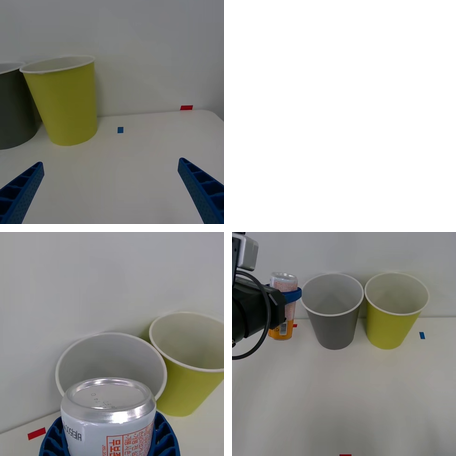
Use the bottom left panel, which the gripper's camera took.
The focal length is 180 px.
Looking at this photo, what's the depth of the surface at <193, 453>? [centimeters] ~43.4 centimeters
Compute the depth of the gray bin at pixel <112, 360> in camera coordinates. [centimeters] ~45.0 centimeters
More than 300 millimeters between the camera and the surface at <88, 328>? yes
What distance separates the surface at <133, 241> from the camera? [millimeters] ~330 millimeters
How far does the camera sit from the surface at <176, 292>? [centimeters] ~43.5 centimeters
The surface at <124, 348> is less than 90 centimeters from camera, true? yes
